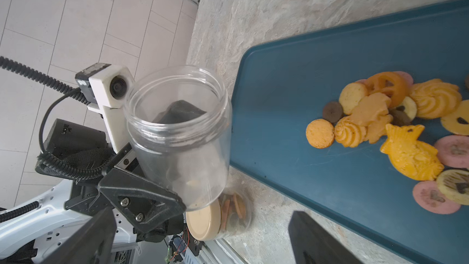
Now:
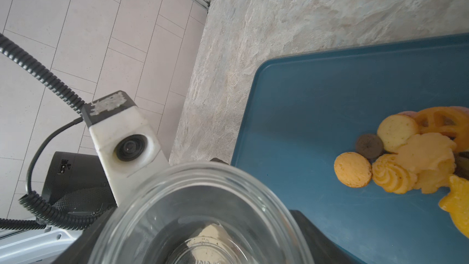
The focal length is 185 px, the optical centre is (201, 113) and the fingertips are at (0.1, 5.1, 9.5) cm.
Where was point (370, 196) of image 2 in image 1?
[334, 154]
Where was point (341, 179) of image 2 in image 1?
[311, 142]
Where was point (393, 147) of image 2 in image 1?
[350, 110]
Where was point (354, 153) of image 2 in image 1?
[321, 120]
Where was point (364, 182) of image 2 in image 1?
[328, 142]
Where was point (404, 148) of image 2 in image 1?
[356, 108]
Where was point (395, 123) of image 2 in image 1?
[350, 89]
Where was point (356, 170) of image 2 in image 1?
[323, 133]
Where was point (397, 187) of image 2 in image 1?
[351, 141]
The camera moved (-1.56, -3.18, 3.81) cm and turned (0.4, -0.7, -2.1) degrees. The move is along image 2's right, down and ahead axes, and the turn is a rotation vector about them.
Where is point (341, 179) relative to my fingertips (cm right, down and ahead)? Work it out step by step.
In image 1: (311, 142)
Lens distortion: small, but non-square pixels can throw off triangulation
Depth ≈ 25.4 cm
Right of the camera ≈ 19.4 cm
Down from the camera ≈ 8.4 cm
Offset = (right, down, depth) - fingertips = (19.4, 8.4, 25.4) - (0.1, 5.1, 9.5) = (19.3, 3.3, 15.9) cm
Is that point where the fingertips would close? no
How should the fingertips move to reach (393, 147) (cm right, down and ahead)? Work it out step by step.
In image 1: (350, 110)
Lens distortion: small
Without the rotation = (350, 110) rotated by (-0.4, 0.7, 2.1) degrees = (354, 117)
Shift in x = 354 - 393 = -39 px
Pixels from centre = 354 - 201 = 153 px
Depth = (focal length * move right - pixels from centre * move ahead) / shift = (185 * (-1.56) - 153 * 3.81) / (-39) = (-288.6 - 582.93) / (-39) = -871.53 / (-39) = 22.3 cm
Right of the camera ≈ 23.3 cm
Down from the camera ≈ 3.8 cm
Offset = (right, down, depth) - fingertips = (23.3, 3.8, 22.3) - (0.1, 5.1, 9.5) = (23.2, -1.3, 12.8) cm
Is that point where the fingertips would close? no
